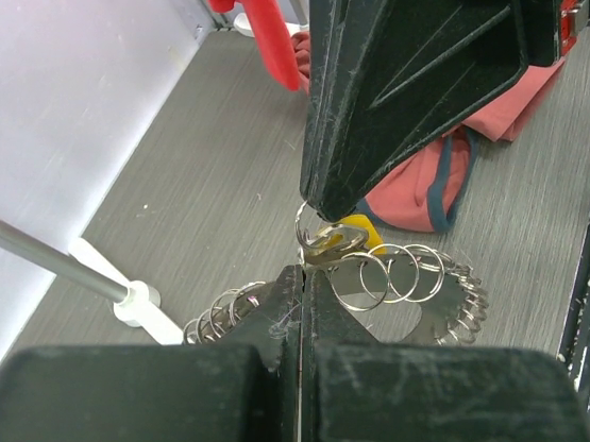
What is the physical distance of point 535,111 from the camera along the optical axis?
1.599ft

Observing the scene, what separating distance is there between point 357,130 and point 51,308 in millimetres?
688

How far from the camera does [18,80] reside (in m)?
0.616

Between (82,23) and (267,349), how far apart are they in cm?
75.9

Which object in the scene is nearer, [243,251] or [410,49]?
[410,49]

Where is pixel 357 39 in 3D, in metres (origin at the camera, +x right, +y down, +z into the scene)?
(0.016, -0.047, 0.109)

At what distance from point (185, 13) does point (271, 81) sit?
0.907 feet

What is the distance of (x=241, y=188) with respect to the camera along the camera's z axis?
61.6 cm

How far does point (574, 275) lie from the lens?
0.392 meters

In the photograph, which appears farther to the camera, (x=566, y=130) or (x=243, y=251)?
(x=243, y=251)

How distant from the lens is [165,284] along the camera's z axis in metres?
0.589

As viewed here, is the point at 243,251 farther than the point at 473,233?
Yes

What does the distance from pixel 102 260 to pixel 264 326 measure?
620 mm

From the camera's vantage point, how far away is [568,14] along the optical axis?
0.116m

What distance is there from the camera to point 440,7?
0.390 feet

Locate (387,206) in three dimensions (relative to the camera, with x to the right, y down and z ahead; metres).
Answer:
(0.107, -0.016, 0.477)

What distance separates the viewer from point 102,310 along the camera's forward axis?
61.2 cm

